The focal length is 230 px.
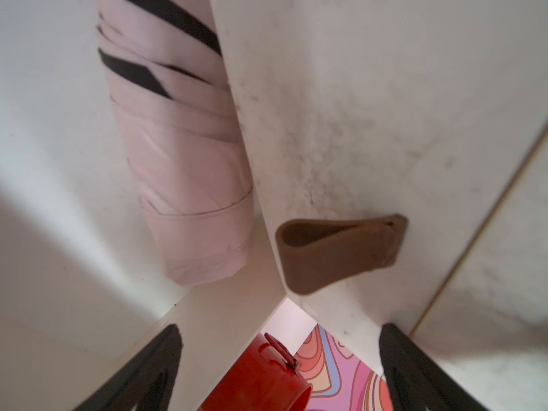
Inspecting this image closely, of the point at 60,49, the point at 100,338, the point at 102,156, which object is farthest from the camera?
the point at 100,338

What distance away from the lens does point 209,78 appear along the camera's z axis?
0.277 feet

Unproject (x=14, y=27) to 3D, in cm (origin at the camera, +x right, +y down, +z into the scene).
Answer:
(-9.6, -6.2, 8.9)

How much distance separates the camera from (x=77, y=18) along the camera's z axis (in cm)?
9.9

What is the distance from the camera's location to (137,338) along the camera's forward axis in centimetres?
18.5

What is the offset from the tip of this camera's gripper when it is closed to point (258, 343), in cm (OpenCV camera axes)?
(-1.8, 6.3, 10.8)

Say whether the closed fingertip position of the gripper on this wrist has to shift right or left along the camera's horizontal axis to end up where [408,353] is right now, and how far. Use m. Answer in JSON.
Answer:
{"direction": "right", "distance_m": 0.040}

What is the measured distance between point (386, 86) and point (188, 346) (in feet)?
0.621

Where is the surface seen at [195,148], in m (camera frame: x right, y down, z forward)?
(-0.031, -0.021, 0.093)

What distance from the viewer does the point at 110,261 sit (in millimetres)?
148

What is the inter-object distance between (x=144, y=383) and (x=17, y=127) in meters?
0.108

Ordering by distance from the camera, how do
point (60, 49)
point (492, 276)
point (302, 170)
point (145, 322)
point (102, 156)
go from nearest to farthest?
1. point (492, 276)
2. point (302, 170)
3. point (60, 49)
4. point (102, 156)
5. point (145, 322)

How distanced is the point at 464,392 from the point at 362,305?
4.1cm

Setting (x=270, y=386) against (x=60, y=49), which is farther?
(x=270, y=386)

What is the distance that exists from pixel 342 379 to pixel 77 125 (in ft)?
2.171

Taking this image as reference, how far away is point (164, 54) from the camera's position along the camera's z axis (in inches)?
3.03

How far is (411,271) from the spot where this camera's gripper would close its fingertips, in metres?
0.056

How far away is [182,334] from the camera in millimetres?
175

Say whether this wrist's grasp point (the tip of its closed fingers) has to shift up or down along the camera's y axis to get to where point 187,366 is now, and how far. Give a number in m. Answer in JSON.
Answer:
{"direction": "down", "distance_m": 0.052}

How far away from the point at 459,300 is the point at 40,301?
0.190 m

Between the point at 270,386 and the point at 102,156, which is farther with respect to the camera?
the point at 270,386

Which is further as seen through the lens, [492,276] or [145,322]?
[145,322]

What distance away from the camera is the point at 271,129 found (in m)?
0.076

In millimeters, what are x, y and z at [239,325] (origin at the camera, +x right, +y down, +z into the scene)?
(-25, 82, 170)

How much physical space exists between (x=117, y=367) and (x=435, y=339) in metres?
0.208

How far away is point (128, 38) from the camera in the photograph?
7.5 centimetres

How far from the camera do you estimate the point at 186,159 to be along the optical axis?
9.4 centimetres
